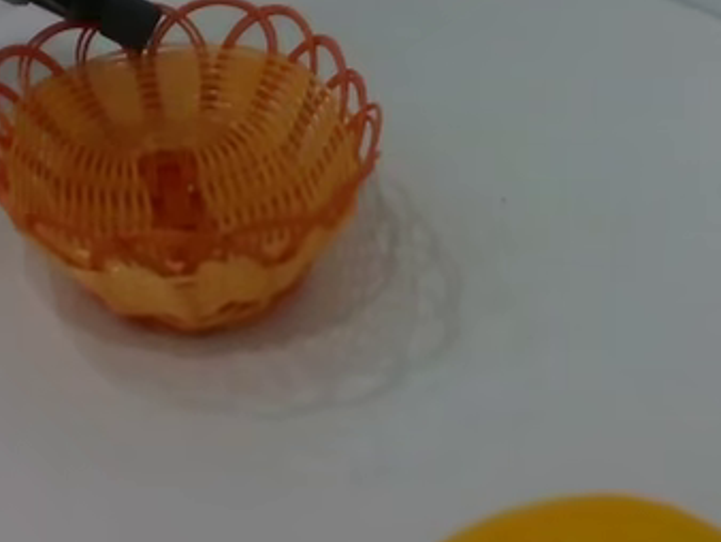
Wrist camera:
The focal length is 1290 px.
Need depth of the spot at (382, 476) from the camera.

Close to 0.317 m.

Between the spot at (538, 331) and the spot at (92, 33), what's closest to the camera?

The spot at (538, 331) sits closer.

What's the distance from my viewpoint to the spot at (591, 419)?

Roughly 0.337 m.

